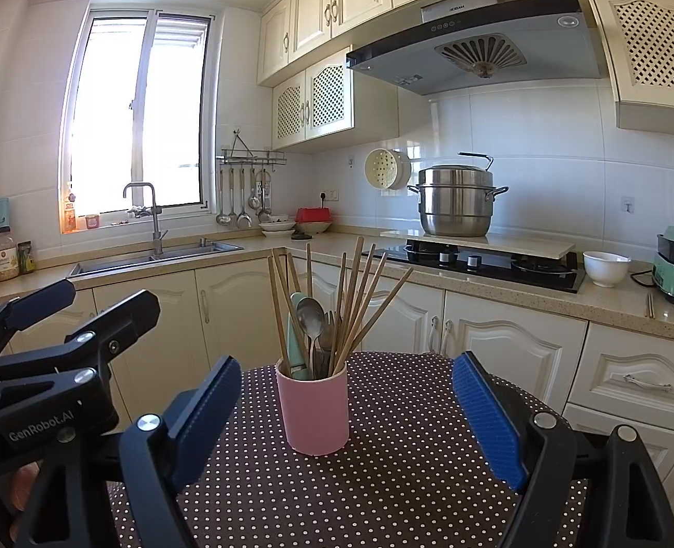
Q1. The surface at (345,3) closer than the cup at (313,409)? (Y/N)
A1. N

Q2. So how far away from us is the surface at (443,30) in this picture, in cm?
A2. 72.9 cm

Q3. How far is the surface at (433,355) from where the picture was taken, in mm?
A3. 564 mm

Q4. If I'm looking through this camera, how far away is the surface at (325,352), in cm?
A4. 36.4 cm

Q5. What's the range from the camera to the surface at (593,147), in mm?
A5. 830 mm

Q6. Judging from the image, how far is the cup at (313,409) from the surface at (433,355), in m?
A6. 0.318 m

